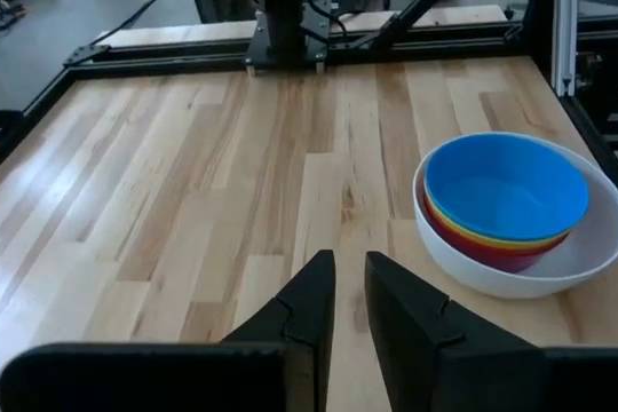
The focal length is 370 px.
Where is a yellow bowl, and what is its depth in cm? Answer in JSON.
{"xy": [510, 245], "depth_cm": 26.3}
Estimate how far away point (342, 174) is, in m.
0.42
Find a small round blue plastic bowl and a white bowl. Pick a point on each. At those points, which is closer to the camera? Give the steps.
Small round blue plastic bowl: pixel (505, 187), depth ≈ 34.5 cm
White bowl: pixel (589, 251), depth ≈ 28.7 cm
Compare the depths: 28.7 < 34.5
Answer: white bowl
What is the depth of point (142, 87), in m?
0.60
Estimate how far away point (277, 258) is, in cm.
35.4
